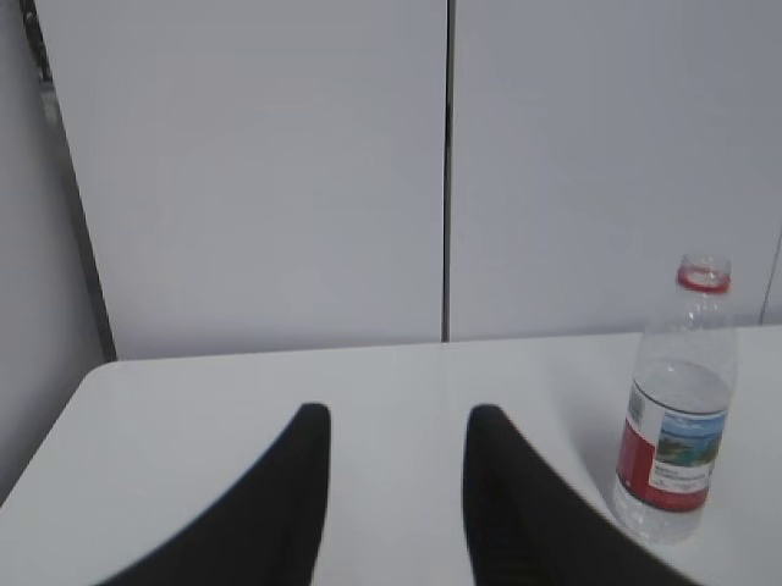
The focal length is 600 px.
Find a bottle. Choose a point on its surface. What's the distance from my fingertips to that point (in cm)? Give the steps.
Where the fingertips would meet: at (404, 450), depth ≈ 12.0 cm
Bottle: at (688, 350), depth ≈ 39.6 cm
Forward = object depth - fingertip depth = 39.6 - 12.0 = 27.6 cm
Right of the fingertips ≈ 19.2 cm
Down from the fingertips ≈ 1.6 cm
Distance = √(forward² + right² + down²) = √(27.6² + 19.2² + 1.6²) = 33.7 cm
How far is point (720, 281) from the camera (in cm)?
38.1
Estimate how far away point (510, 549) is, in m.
0.085
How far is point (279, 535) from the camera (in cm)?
7.5
